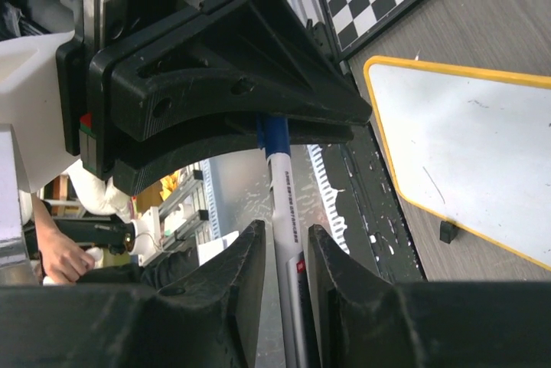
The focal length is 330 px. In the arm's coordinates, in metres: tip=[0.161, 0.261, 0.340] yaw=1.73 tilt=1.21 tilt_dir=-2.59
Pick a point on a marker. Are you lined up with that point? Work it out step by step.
Marker: pixel (285, 199)
Where the gripper would land if it went straight down: (286, 228)
Gap right in the image ≈ 0.018 m
Gap up in the image ≈ 0.009 m
Image right, in the arm's axes = (cos(yaw), sin(yaw)) = (cos(1.73), sin(1.73)) = (-0.159, 0.987)
Image up, in the arm's axes = (-sin(yaw), cos(yaw)) = (-0.987, -0.159)
Move = gap right × image right + gap up × image up = 0.018 × (-0.159, 0.987) + 0.009 × (-0.987, -0.159) = (-0.012, 0.016) m
Goal = tip + move = (0.161, 0.261) + (-0.012, 0.016) = (0.149, 0.277) m
Length of the move = √((-0.012)² + 0.016²) = 0.02000 m
Lined up (within 0.02 m)? 0.02000 ≥ 0.02, so no
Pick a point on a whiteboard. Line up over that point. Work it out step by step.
Whiteboard: pixel (507, 154)
Where the gripper would land if it went straight down: (286, 228)
Gap right in the image ≈ 0.050 m
Gap up in the image ≈ 0.063 m
Image right, in the arm's axes = (cos(yaw), sin(yaw)) = (cos(1.73), sin(1.73)) = (-0.159, 0.987)
Image up, in the arm's axes = (-sin(yaw), cos(yaw)) = (-0.987, -0.159)
Move = gap right × image right + gap up × image up = 0.050 × (-0.159, 0.987) + 0.063 × (-0.987, -0.159) = (-0.070, 0.039) m
Goal = tip + move = (0.161, 0.261) + (-0.070, 0.039) = (0.091, 0.300) m
Length of the move = √((-0.070)² + 0.039²) = 0.080 m
Lined up before moving (within 0.02 m)? 0.080 ≥ 0.02, so no
